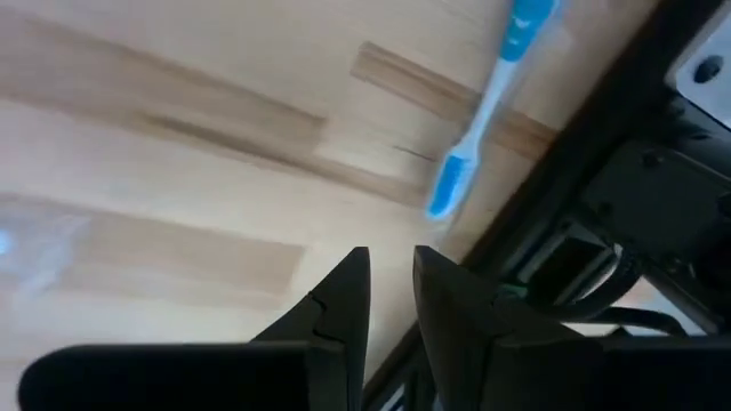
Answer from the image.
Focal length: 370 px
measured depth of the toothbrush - 14.2 centimeters
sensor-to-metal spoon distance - no metal spoon visible
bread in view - N
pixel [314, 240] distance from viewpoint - 16.3 centimeters
